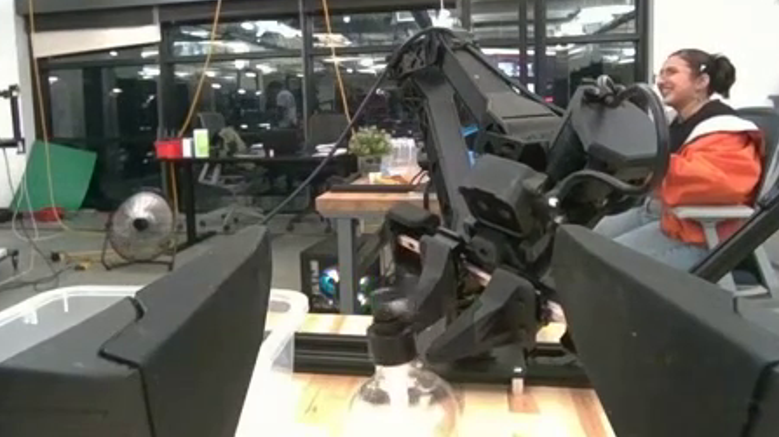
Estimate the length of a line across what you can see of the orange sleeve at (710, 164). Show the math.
Physical span ≈ 23.0 cm
Endpoints: (710, 135), (712, 204)
Apparent span = √((712 − 710)² + (204 − 135)²) = 69 px
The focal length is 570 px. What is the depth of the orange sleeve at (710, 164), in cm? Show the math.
Distance = focal length × physical span ÷ apparent span = 570 × 23.0 ÷ 69 = 190.0 cm
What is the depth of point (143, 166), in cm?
508.4
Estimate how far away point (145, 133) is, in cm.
503.7
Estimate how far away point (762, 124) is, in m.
2.05
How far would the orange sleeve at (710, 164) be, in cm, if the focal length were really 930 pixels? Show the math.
Distance = focal length × physical span ÷ apparent span = 930 × 23.0 ÷ 69 = 310.0 cm
